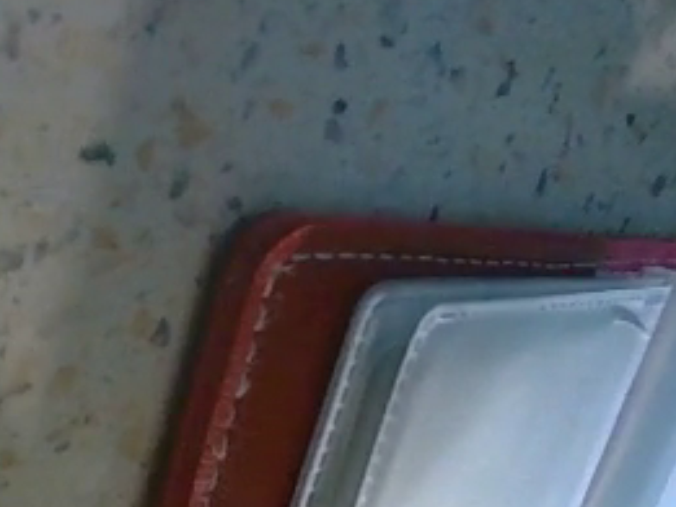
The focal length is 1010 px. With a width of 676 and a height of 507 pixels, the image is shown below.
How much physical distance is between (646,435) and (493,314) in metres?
0.060

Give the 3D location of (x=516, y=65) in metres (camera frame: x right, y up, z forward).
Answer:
(0.017, 0.018, 0.103)

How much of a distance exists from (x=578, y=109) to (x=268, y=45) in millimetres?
50

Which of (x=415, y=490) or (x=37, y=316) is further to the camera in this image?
(x=415, y=490)

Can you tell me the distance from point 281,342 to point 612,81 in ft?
0.183

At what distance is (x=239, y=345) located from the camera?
0.080 m

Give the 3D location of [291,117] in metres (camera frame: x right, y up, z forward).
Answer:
(-0.004, 0.011, 0.081)

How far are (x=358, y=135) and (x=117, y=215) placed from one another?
0.084 ft

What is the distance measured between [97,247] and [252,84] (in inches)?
0.67

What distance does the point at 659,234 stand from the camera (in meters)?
0.147

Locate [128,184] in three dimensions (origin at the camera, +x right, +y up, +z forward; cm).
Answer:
(-1.5, 0.5, 7.0)

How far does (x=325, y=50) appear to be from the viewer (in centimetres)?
8.1

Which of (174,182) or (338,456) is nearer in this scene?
(174,182)

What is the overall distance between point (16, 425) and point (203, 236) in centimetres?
2.0

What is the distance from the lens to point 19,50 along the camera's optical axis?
60 mm

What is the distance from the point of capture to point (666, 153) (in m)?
0.138

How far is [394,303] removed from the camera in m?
0.092

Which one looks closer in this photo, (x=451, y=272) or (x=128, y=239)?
(x=128, y=239)

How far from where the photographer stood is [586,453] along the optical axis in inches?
5.58

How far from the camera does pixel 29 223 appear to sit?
0.065m

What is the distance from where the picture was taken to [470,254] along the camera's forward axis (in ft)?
0.341
